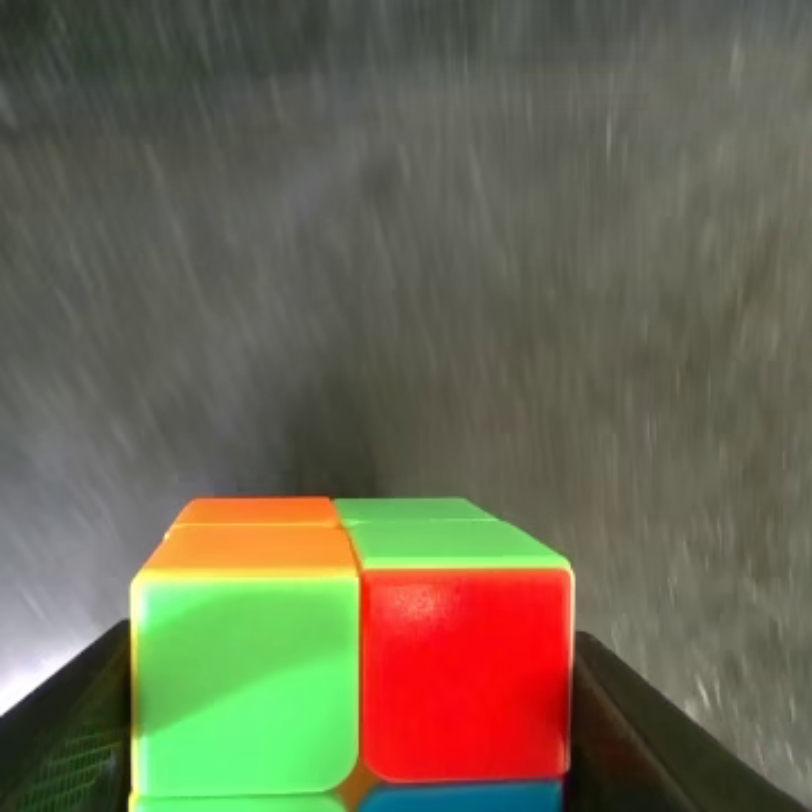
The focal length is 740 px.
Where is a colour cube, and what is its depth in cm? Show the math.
Location: (355, 621)
Edge pixels: (134, 655), (571, 655)
Size in pixels = 571 − 134 = 437 px
Physical size ≈ 4.7 cm
Depth = focal length × physical size ÷ size in pixels = 740 × 4.7 ÷ 437 = 8.0 cm
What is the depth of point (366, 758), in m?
0.077
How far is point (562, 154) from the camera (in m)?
0.193
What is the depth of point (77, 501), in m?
0.174
